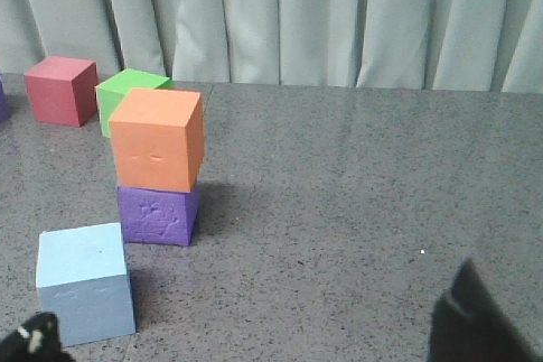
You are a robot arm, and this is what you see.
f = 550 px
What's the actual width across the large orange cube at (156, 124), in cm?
7.7cm
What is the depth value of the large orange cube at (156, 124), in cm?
41.8cm
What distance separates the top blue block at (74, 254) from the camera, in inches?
15.3in
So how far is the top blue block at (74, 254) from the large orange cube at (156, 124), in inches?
4.4in
